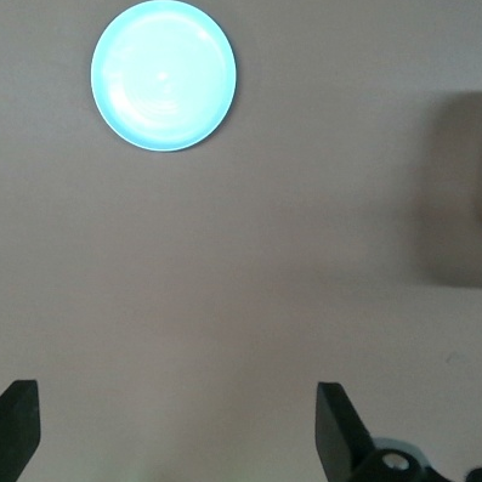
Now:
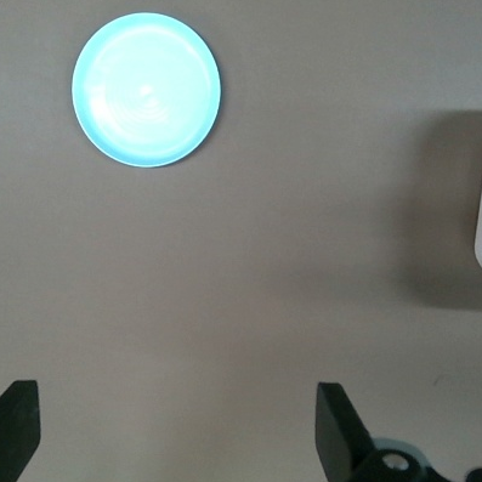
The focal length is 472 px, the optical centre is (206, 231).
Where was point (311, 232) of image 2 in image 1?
[325, 213]
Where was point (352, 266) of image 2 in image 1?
[366, 246]
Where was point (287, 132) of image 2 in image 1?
[301, 116]
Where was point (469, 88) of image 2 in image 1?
[479, 69]
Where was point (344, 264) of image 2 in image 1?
[357, 244]
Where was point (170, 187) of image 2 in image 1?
[187, 171]
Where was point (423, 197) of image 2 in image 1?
[434, 177]
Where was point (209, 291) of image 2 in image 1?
[226, 273]
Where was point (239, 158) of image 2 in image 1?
[255, 141]
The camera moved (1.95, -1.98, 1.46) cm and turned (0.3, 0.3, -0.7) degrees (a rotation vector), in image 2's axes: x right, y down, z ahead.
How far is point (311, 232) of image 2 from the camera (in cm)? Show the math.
In image 1: (325, 213)
Lens distortion: small
With the camera's turn undone = (325, 213) rotated by (-0.3, -0.3, 0.7) degrees = (323, 217)
Disparity in y = 217 - 232 = -15 px
Pixels from centre = 217 - 231 = -14 px
Depth = (focal length × move down - pixels from centre × move ahead) / disparity = (472 × (-1.98) - (-14) × 1.46) / (-15) = (-934.56 - (-20.44)) / (-15) = -914.12 / (-15) = 60.9 cm
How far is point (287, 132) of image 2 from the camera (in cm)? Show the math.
In image 1: (301, 116)
Lens distortion: small
With the camera's turn undone = (301, 116) rotated by (-0.3, -0.3, 0.7) degrees = (300, 120)
Disparity in x = 300 - 287 = 13 px
Pixels from centre = 300 - 206 = 94 px
Depth = (focal length × move right - pixels from centre × move ahead) / disparity = (472 × 1.95 - 94 × 1.46) / 13 = (920.4 - 137.24) / 13 = 783.16 / 13 = 60.2 cm
